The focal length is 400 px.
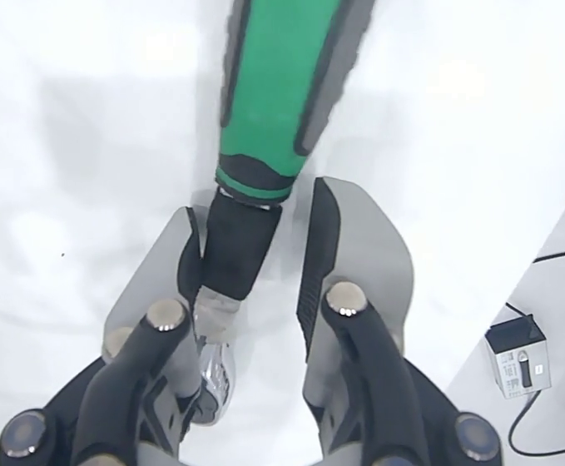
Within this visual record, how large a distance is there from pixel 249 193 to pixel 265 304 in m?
0.064

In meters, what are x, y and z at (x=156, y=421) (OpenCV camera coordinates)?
(-0.023, 0.035, 0.078)

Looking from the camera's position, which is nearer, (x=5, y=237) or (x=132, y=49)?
(x=132, y=49)

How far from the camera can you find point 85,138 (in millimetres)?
111

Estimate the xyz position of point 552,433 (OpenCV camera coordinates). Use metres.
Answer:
(0.919, 0.687, 1.424)

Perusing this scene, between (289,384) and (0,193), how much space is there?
137mm

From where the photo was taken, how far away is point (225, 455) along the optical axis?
0.751 ft

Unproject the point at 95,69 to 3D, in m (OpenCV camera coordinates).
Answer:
(-0.048, -0.041, 0.099)

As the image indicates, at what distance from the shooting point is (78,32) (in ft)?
0.303

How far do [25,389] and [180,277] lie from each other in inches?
5.91

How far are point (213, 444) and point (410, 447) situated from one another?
7.22 inches

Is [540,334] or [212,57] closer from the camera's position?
[212,57]

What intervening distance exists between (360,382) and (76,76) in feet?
0.322

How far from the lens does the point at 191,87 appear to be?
0.102 meters

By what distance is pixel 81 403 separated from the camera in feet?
0.262

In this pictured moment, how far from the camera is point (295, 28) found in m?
0.069

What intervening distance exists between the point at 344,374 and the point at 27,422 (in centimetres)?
5.8

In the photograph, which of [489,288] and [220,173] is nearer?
[220,173]

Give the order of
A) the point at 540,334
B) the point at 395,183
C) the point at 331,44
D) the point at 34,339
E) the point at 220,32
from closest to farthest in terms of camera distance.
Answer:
the point at 331,44 < the point at 220,32 < the point at 395,183 < the point at 34,339 < the point at 540,334

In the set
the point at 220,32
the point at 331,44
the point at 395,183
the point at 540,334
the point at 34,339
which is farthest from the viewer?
the point at 540,334

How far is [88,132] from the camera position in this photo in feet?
0.361

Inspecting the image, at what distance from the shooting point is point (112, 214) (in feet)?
0.421

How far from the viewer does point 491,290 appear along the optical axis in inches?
5.90
